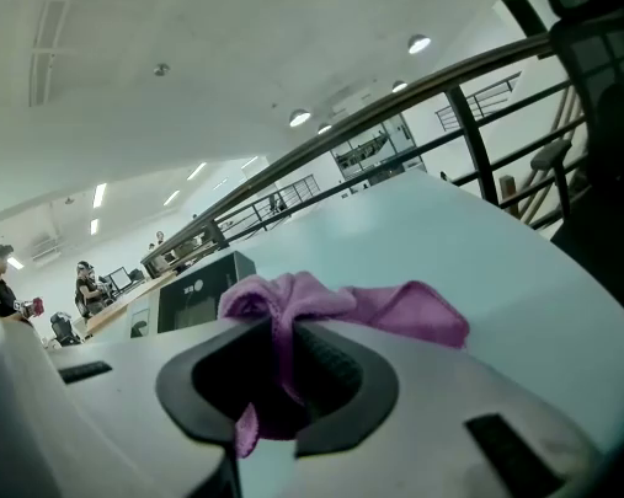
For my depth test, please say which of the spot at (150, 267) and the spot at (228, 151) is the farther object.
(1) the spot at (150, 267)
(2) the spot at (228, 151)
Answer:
(2)
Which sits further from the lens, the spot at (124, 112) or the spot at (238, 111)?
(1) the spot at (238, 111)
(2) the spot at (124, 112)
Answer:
(1)
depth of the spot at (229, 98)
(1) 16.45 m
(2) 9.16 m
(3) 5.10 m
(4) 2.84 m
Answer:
(4)
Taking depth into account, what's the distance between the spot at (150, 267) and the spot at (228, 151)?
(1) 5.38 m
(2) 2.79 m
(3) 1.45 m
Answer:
(2)
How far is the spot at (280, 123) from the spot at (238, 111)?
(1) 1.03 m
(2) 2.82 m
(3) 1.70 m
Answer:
(3)
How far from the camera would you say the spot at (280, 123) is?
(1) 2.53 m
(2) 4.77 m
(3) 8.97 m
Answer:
(2)
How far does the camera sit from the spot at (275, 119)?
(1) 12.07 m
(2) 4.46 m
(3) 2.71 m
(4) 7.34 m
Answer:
(2)
